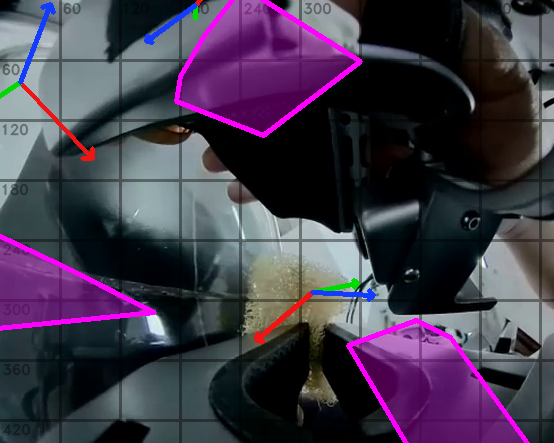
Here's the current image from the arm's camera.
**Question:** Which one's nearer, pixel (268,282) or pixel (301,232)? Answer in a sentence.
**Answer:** Pixel (268,282) is nearer.

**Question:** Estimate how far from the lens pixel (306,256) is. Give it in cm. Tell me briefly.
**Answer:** Approximately 106.7 cm.

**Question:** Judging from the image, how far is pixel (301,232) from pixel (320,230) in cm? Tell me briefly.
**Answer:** Roughly 12.9 cm.

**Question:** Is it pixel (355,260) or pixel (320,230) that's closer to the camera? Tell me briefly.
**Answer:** Pixel (320,230).

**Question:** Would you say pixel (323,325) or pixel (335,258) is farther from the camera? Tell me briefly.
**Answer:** Probably pixel (335,258).

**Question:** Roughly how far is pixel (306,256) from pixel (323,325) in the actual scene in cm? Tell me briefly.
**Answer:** Close to 102.0 cm.

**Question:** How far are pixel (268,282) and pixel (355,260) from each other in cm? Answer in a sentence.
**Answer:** That's roughly 140.9 cm.

